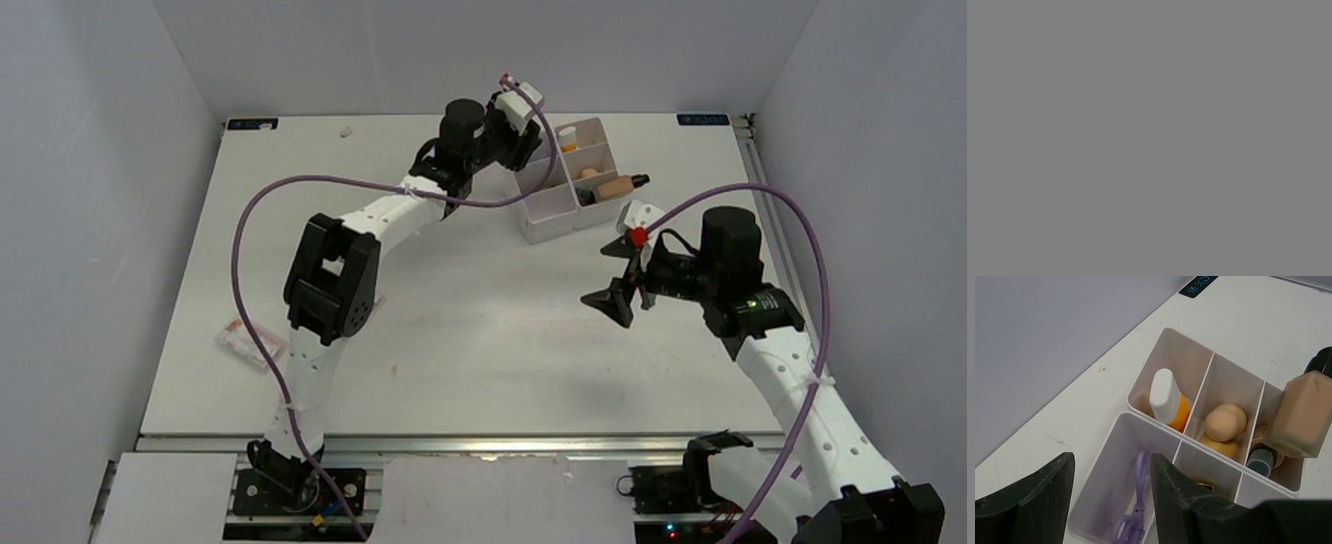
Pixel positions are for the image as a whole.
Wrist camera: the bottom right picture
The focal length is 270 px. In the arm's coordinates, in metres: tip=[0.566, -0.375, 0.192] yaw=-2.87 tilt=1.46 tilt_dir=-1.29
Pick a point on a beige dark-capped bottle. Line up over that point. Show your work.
Beige dark-capped bottle: pixel (1305, 416)
Spot straight below the gripper: (1142, 527)
Gap right in the picture ≈ 0.147 m
Gap up in the picture ≈ 0.059 m
Picture right, in the arm's axes = (cos(yaw), sin(yaw)) = (cos(-2.87), sin(-2.87)) = (-0.963, -0.268)
Picture up, in the arm's axes = (-sin(yaw), cos(yaw)) = (0.268, -0.963)
Move = gap right × picture right + gap up × picture up = 0.147 × (-0.963, -0.268) + 0.059 × (0.268, -0.963) = (-0.126, -0.096) m
New position = tip + move = (0.566, -0.375) + (-0.126, -0.096) = (0.440, -0.471) m
Length of the move = √((-0.126)² + (-0.096)²) = 0.158 m
Already lined up (within 0.02 m)? 0.158 ≥ 0.02, so no
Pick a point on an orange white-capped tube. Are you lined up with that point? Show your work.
Orange white-capped tube: pixel (1168, 399)
Spot straight below the gripper: (1142, 527)
Gap right in the picture ≈ 0.037 m
Gap up in the picture ≈ 0.053 m
Picture right, in the arm's axes = (cos(yaw), sin(yaw)) = (cos(-2.87), sin(-2.87)) = (-0.963, -0.268)
Picture up, in the arm's axes = (-sin(yaw), cos(yaw)) = (0.268, -0.963)
Move = gap right × picture right + gap up × picture up = 0.037 × (-0.963, -0.268) + 0.053 × (0.268, -0.963) = (-0.021, -0.061) m
New position = tip + move = (0.566, -0.375) + (-0.021, -0.061) = (0.545, -0.436) m
Length of the move = √((-0.021)² + (-0.061)²) = 0.065 m
Lined up (within 0.02 m)? 0.065 ≥ 0.02, so no
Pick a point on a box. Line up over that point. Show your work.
Box: pixel (1098, 481)
Spot straight below the gripper: (1142, 527)
Gap right in the picture ≈ -0.019 m
Gap up in the picture ≈ 0.006 m
Picture right, in the arm's axes = (cos(yaw), sin(yaw)) = (cos(-2.87), sin(-2.87)) = (-0.963, -0.268)
Picture up, in the arm's axes = (-sin(yaw), cos(yaw)) = (0.268, -0.963)
Move = gap right × picture right + gap up × picture up = -0.019 × (-0.963, -0.268) + 0.006 × (0.268, -0.963) = (0.020, -0.001) m
New position = tip + move = (0.566, -0.375) + (0.020, -0.001) = (0.586, -0.376) m
Length of the move = √(0.020² + (-0.001)²) = 0.02002 m
Already lined up (within 0.02 m)? 0.02002 ≥ 0.02, so no
